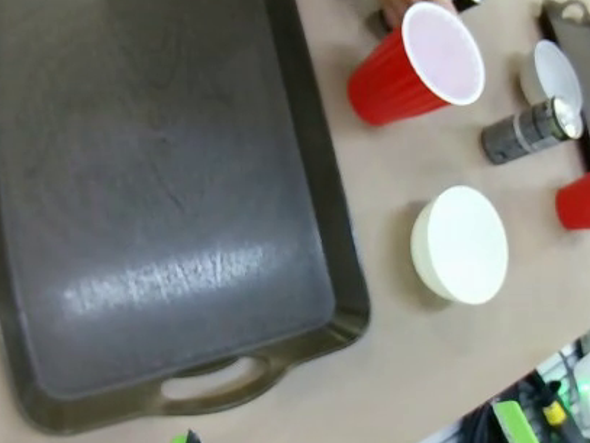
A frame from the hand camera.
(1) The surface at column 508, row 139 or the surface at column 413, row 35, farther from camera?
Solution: The surface at column 508, row 139.
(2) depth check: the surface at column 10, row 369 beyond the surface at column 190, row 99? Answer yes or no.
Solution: No.
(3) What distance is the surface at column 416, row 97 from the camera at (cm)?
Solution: 43.8 cm.
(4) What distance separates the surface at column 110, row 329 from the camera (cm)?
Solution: 35.0 cm.
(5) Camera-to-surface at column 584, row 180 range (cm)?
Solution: 63.5 cm.
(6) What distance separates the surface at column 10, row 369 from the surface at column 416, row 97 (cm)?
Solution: 37.9 cm.
